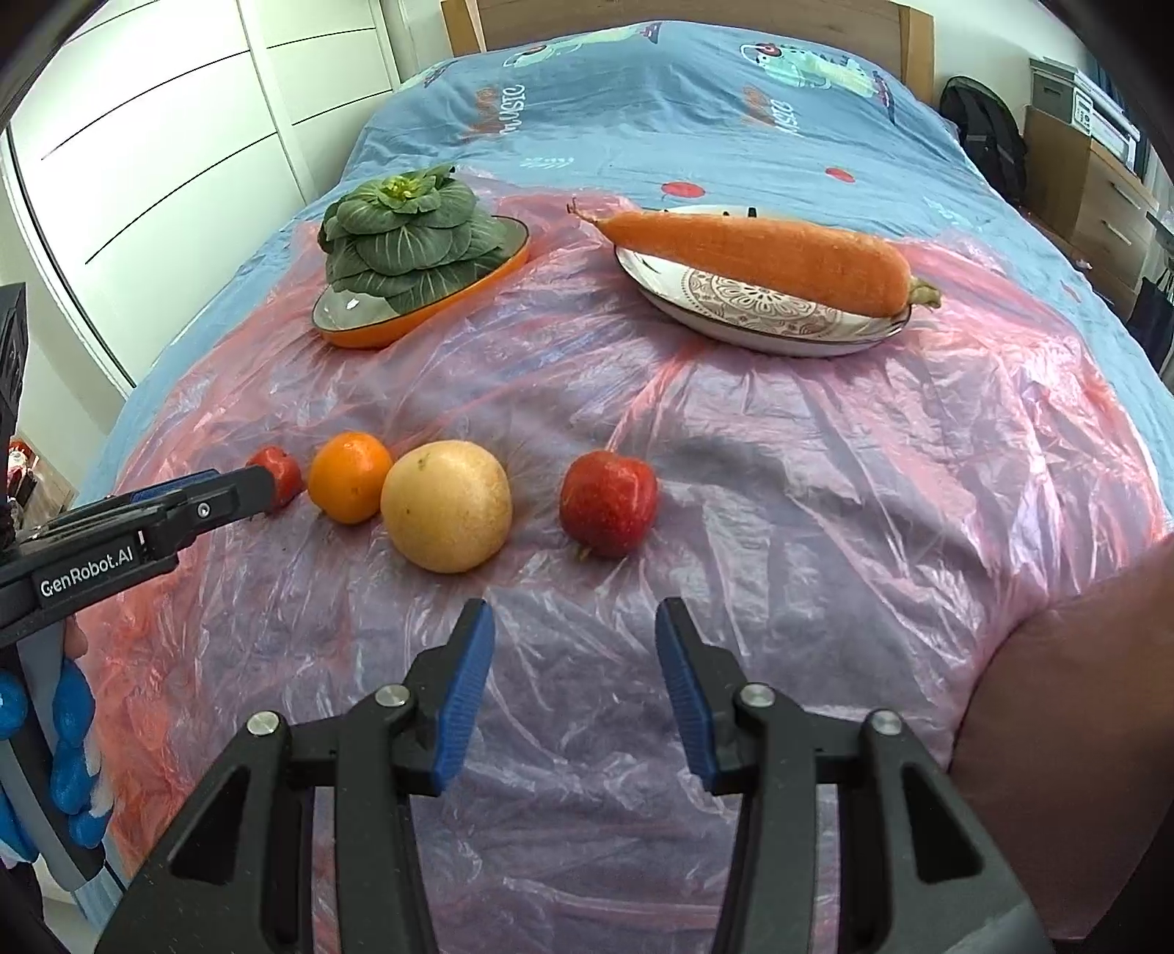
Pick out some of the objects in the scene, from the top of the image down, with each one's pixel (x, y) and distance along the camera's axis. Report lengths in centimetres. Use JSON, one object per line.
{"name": "green leafy vegetable", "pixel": [413, 240], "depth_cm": 24.2}
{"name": "orange carrot", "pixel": [844, 270], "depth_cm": 18.8}
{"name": "white patterned plate", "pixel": [727, 310], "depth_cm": 24.1}
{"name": "orange plate", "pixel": [381, 334], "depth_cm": 24.0}
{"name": "orange fruit", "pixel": [346, 478], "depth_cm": 17.5}
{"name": "red apple", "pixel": [608, 500], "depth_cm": 14.4}
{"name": "round yellow pear", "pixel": [446, 505], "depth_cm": 15.0}

